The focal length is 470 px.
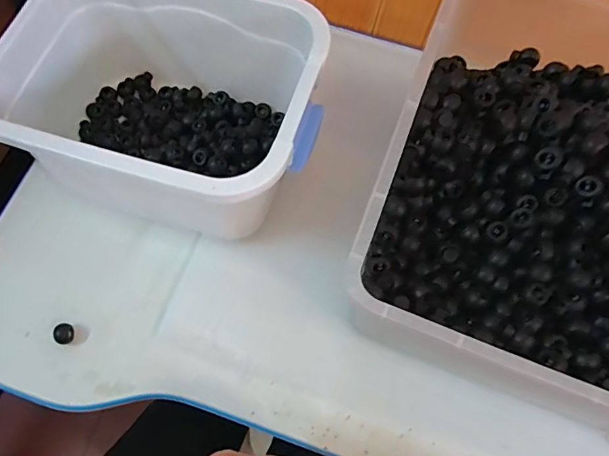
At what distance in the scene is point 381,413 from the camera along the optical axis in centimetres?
39.3

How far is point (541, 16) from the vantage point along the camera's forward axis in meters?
0.414

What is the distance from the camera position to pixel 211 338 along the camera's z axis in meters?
0.398

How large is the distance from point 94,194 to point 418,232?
0.986 ft

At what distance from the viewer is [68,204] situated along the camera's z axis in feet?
1.443

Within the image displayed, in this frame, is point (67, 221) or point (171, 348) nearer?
point (171, 348)

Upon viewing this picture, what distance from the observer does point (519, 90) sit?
0.382m

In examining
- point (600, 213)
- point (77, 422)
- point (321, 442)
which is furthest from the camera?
point (77, 422)

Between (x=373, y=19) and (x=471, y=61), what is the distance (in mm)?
153

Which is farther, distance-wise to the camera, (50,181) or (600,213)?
(50,181)

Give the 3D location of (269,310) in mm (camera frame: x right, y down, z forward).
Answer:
(-33, 76, 417)

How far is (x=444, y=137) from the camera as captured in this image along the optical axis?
13.53 inches

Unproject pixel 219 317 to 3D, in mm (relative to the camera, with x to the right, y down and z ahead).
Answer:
(-76, 80, 407)

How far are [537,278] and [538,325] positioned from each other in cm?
3.3

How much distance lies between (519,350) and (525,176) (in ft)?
0.397

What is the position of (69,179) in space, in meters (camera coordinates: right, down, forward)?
(-0.228, -0.045, 0.442)

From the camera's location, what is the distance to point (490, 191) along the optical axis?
1.168 ft

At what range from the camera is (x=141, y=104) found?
1.594 ft

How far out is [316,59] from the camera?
0.372 m

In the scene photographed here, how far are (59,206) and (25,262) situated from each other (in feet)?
0.205

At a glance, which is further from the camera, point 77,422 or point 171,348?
point 77,422

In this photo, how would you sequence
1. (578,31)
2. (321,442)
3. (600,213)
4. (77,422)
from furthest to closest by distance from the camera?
(77,422)
(578,31)
(321,442)
(600,213)
